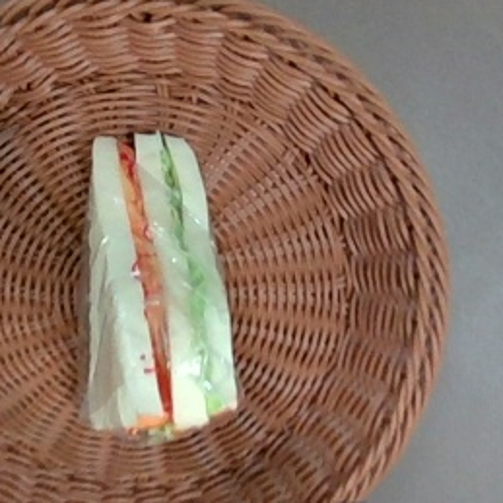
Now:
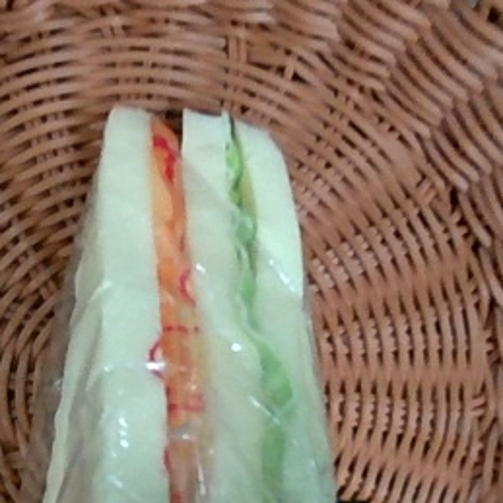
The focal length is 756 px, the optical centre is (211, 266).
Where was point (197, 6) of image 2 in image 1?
[135, 69]
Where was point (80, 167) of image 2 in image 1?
[82, 173]
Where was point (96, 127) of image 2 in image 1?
[87, 149]
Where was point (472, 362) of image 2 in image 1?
[334, 255]
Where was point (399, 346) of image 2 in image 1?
[285, 251]
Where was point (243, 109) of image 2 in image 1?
[171, 125]
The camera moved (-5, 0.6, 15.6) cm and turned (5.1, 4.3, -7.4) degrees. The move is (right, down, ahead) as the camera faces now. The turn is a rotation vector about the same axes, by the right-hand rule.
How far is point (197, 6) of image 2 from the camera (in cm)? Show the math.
In image 1: (135, 69)
Lens distortion: small
Corrected for the turn = (135, 69) rotated by (-5.1, -4.3, 7.4) degrees = (101, 126)
Shift in y = 126 - 6 = 120 px
Pixels from centre = 126 - 266 = -140 px
Depth = (focal length * move down - pixels from centre * move ahead) / shift = (756 * 0.6 - (-140) * 15.6) / 120 = (453.6 - (-2184)) / 120 = 2637.6 / 120 = 22.0 cm
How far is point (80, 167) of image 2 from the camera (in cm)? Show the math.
In image 1: (82, 173)
Lens distortion: small
Corrected for the turn = (82, 173) rotated by (-5.1, -4.3, 7.4) degrees = (33, 220)
Shift in y = 220 - 167 = 53 px
Pixels from centre = 220 - 266 = -46 px
Depth = (focal length * move down - pixels from centre * move ahead) / shift = (756 * 0.6 - (-46) * 15.6) / 53 = (453.6 - (-717.6)) / 53 = 1171.2 / 53 = 22.1 cm
